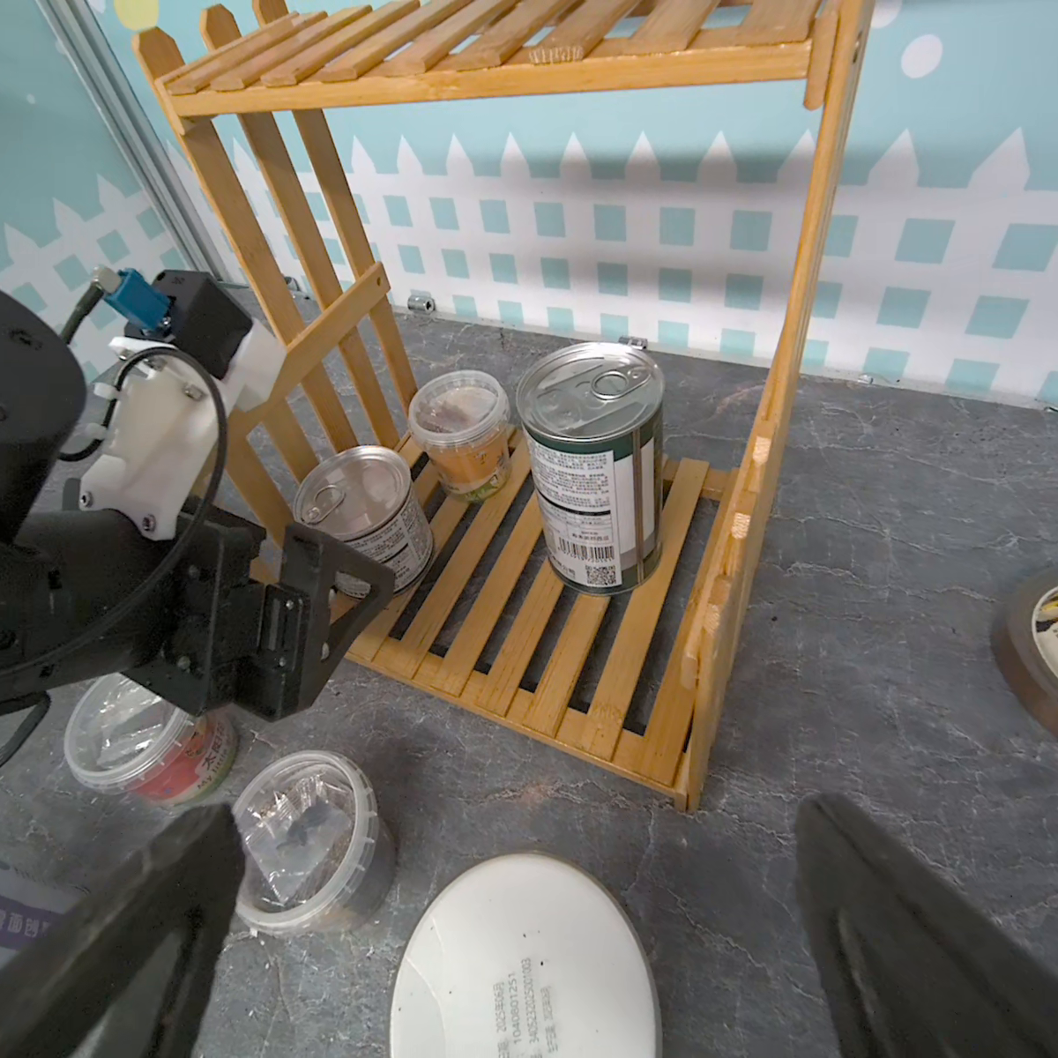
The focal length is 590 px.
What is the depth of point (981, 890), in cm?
26.4
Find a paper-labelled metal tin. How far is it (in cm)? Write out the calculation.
Position in the image: (353, 501)
Edge pixels: (318, 465), (433, 549)
Apparent size = √((433 - 318)² + (549 - 465)²) = 142 px
Physical size ≈ 9.2 cm
Distance from the camera = focal length × physical size / apparent size = 590 × 9.2 / 142 = 38.2 cm
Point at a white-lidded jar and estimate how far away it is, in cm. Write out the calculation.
Position in the image: (459, 409)
Edge pixels: (437, 377), (502, 485)
Apparent size = √((502 - 437)² + (485 - 377)²) = 126 px
Physical size ≈ 8.8 cm
Distance from the camera = focal length × physical size / apparent size = 590 × 8.8 / 126 = 41.2 cm
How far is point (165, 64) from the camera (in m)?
0.283
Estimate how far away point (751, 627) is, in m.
0.364
